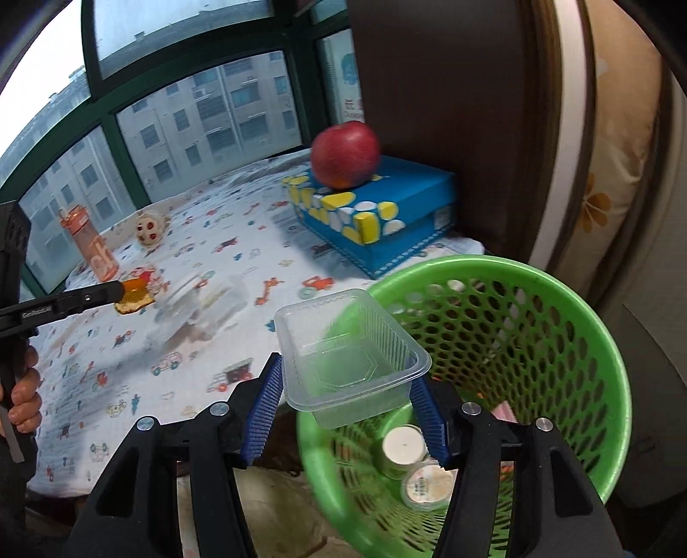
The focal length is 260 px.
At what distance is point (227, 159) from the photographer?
28.35 inches

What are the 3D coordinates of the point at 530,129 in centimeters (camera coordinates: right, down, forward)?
(18.8, -16.3, 17.7)

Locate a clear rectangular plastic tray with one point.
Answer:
[350, 365]

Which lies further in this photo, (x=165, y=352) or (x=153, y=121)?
(x=153, y=121)

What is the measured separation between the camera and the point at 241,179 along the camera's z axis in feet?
2.26

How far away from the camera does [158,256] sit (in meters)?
0.48

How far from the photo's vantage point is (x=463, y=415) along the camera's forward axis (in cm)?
7.2

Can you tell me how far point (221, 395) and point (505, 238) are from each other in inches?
14.51

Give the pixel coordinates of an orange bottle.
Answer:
(92, 249)

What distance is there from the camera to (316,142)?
0.28 m

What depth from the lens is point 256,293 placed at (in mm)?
335

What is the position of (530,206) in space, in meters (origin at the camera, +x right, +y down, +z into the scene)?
(0.222, -0.102, 0.243)

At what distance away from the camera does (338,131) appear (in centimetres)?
26.5

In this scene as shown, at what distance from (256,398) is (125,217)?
2.983 ft

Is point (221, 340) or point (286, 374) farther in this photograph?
point (221, 340)

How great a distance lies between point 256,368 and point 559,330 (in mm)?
308

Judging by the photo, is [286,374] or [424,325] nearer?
[286,374]

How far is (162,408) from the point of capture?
22.4 cm

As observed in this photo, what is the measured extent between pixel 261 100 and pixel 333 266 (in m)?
0.71

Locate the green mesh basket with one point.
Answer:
[558, 344]
